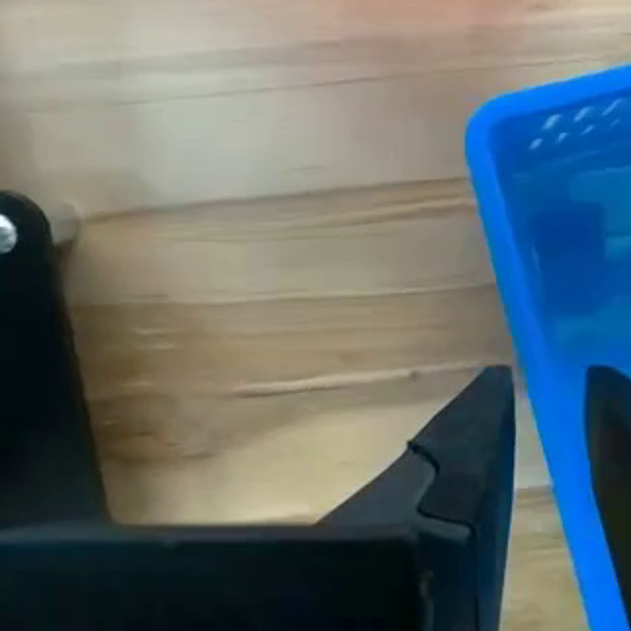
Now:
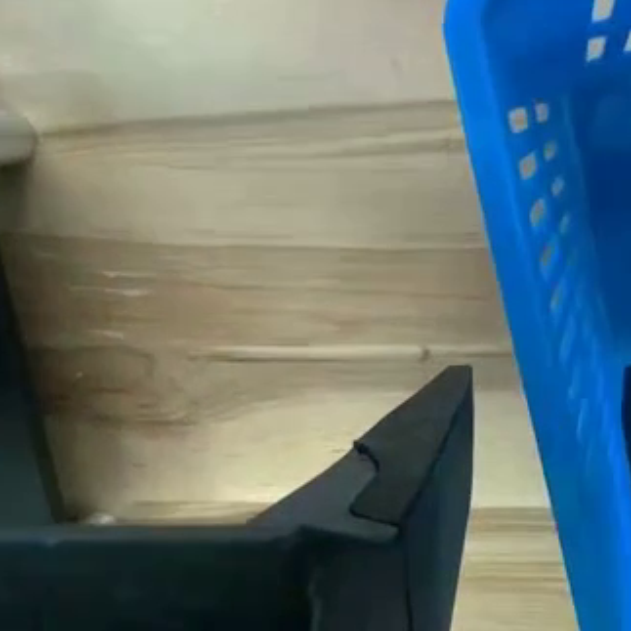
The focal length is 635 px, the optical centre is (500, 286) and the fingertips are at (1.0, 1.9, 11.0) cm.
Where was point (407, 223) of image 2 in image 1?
[392, 274]
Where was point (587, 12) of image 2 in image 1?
[541, 125]
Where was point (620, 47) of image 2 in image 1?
[551, 144]
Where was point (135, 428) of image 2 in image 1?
[160, 465]
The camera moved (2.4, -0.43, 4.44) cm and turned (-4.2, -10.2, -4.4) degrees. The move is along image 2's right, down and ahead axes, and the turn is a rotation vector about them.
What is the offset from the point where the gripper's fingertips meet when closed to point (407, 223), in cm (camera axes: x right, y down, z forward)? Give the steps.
Match in image 1: (392, 274)
Lens distortion: small
Without the rotation = (392, 274) rotated by (4.2, 10.2, 4.4) degrees = (509, 224)
Parallax in x = 509 − 407 = 102 px
Pixels from centre = 509 − 500 = 9 px
Depth = (focal length × move right − pixels from centre × move ahead) / parallax = (635 × 2.4 − 9 × 4.44) / 102 = (1524 − 39.96) / 102 = 1484.04 / 102 = 14.5 cm
Right of the camera = (x − centre x) × depth / focal length = (407 − 500) × 14.5 / 635 = -2.1 cm
Down from the camera = (y − centre y) × depth / focal length = (223 − 286) × 14.5 / 635 = -1.4 cm
From the fingertips = (right, down, depth) − fingertips = (-2.1, -1.4, 14.5) − (1.0, 1.9, 11.0) = (-3.1, -3.3, 3.5) cm
Would the fingertips close on that exact spot? no
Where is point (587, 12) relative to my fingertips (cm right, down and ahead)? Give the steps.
Match in image 1: (541, 125)
Lens distortion: small
Without the rotation = (541, 125) rotated by (4.2, 10.2, 4.4) degrees = (674, 77)
Parallax in x = 674 − 587 = 87 px
Pixels from centre = 674 − 500 = 174 px
Depth = (focal length × move right − pixels from centre × move ahead) / parallax = (635 × 2.4 − 174 × 4.44) / 87 = (1524 − 772.56) / 87 = 751.44 / 87 = 8.6 cm
Right of the camera = (x − centre x) × depth / focal length = (587 − 500) × 8.6 / 635 = 1.2 cm
Down from the camera = (y − centre y) × depth / focal length = (12 − 286) × 8.6 / 635 = -3.7 cm
From the fingertips = (right, down, depth) − fingertips = (1.2, -3.7, 8.6) − (1.0, 1.9, 11.0) = (0.2, -5.6, -2.4) cm
Would the fingertips close on that exact spot? no
